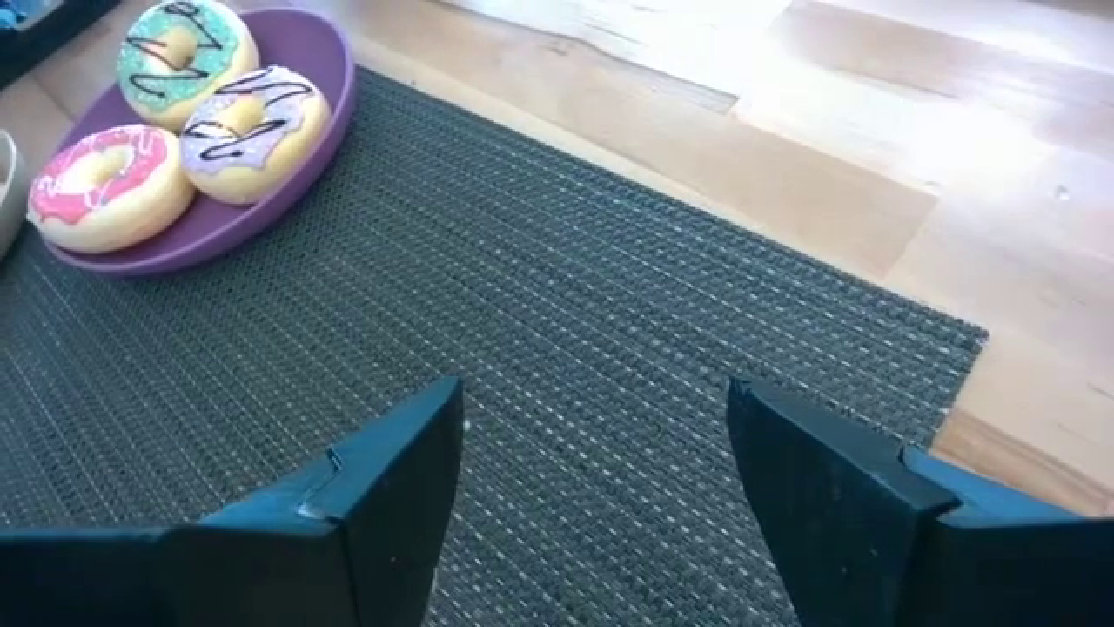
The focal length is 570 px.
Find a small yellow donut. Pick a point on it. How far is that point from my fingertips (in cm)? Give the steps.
Where the fingertips would meet: at (609, 410), depth ~ 10.9 cm
Small yellow donut: at (253, 131), depth ~ 29.3 cm
Ahead = object depth - fingertip depth = 29.3 - 10.9 = 18.4 cm
Right of the fingertips ~ -16.7 cm
Down from the fingertips ~ -11.3 cm
Total distance = sqrt(ahead**2 + right**2 + down**2) = sqrt(18.4**2 + (-16.7)**2 + (-11.3)**2) = 27.3 cm
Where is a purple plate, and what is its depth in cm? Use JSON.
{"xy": [303, 44], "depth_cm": 35.8}
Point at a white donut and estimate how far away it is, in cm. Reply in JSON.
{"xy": [110, 197], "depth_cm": 28.8}
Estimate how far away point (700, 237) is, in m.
0.24
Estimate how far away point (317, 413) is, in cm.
23.9
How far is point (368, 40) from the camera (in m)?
0.37
